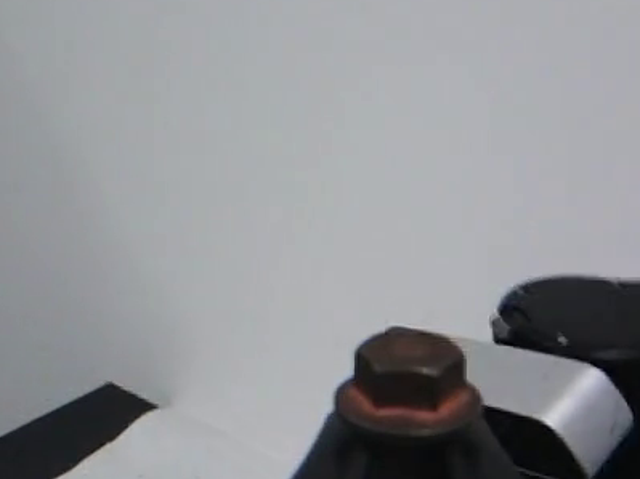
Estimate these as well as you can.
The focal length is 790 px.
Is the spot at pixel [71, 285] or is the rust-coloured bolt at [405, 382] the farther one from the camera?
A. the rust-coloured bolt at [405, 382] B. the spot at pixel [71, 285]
B. the spot at pixel [71, 285]

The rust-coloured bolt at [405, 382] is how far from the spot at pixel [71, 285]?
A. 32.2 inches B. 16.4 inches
A. 32.2 inches

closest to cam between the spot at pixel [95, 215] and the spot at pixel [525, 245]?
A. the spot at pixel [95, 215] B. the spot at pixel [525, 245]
B. the spot at pixel [525, 245]

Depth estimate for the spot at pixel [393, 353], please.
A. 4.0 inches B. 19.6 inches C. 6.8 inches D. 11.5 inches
A. 4.0 inches

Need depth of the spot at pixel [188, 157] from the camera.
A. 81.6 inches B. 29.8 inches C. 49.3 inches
B. 29.8 inches

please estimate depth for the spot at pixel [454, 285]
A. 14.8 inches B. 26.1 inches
B. 26.1 inches

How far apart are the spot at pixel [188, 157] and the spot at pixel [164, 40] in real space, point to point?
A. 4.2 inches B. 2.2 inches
A. 4.2 inches

